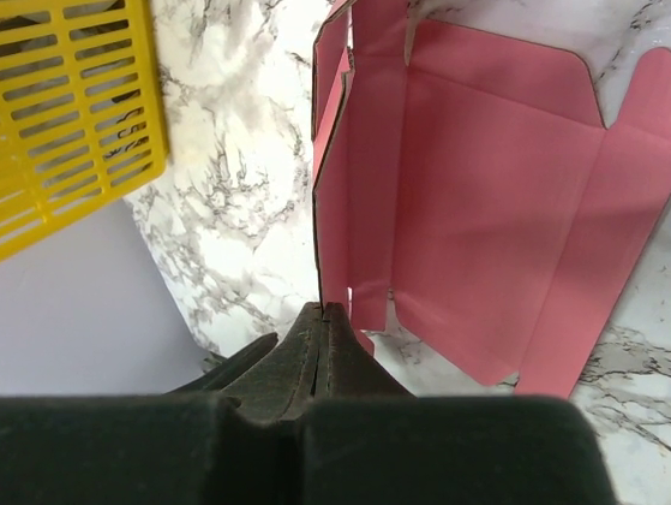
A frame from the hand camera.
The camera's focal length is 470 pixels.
Give me the range from the camera to the point at (591,313).
Answer:
169 millimeters
Find the distance between the point at (131,171) and the point at (443,310).
Answer:
307 millimeters
does the camera sit more than 600 millimeters from the point at (227,52)
Answer:
no
What's the distance from my viewpoint to the point at (131,171)?
Answer:
410 millimeters
What is the depth value of the point at (90,24)?
Answer:
308 millimeters
